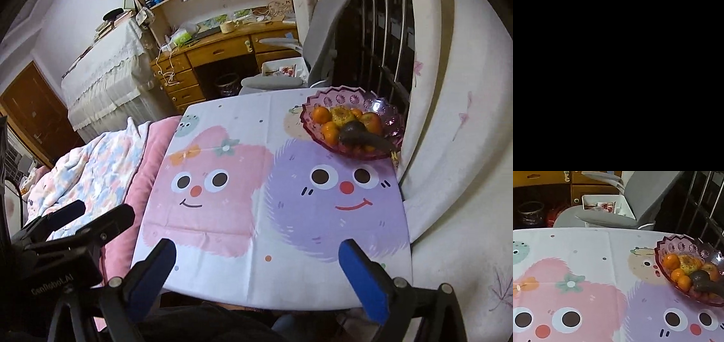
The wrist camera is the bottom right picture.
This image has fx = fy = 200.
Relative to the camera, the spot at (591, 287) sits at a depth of 503 millimeters.
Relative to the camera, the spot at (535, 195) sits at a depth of 1661 millimeters.
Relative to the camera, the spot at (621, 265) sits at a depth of 581 millimeters.
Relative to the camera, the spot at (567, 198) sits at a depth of 1524 millimeters.
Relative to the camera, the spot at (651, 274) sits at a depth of 571 millimeters.
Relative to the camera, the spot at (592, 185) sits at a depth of 1321 millimeters.
